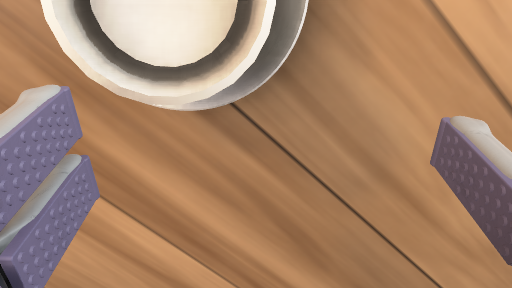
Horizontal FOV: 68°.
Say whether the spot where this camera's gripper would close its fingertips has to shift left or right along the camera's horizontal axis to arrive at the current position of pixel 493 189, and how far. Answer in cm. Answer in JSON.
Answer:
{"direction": "right", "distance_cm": 6.1}

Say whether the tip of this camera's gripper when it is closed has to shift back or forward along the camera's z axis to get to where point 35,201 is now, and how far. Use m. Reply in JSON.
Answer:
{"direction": "back", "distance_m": 0.021}

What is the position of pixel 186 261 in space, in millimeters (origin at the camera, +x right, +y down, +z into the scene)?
(-65, 111, 360)

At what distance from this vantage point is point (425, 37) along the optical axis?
0.254 metres

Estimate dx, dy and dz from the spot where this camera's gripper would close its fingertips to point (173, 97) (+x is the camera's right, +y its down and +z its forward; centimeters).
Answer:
(-3.4, -1.8, 1.7)

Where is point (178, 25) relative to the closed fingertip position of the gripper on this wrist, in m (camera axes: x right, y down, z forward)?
(-0.034, -0.049, 0.029)

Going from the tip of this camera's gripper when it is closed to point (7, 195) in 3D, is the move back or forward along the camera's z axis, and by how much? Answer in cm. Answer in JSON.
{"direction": "back", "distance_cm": 4.0}

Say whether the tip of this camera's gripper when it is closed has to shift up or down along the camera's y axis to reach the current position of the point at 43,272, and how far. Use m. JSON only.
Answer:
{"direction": "down", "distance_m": 0.037}

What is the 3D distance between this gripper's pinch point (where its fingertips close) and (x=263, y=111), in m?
0.151

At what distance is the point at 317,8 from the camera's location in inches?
9.66

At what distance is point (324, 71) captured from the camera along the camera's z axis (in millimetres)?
266

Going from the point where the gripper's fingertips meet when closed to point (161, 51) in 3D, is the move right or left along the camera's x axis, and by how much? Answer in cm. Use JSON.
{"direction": "left", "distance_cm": 4.2}

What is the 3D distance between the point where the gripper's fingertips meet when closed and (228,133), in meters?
0.160

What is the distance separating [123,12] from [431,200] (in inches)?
10.98

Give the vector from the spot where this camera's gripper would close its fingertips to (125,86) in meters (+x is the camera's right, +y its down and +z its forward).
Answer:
(-0.052, -0.022, 0.015)

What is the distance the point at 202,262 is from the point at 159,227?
5.6 cm

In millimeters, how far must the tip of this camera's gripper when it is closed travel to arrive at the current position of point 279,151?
167

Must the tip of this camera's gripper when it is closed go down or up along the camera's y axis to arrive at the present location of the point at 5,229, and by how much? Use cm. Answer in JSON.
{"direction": "down", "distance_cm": 2.4}

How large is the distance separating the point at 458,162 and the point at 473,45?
177mm

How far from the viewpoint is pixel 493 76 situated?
0.874 feet
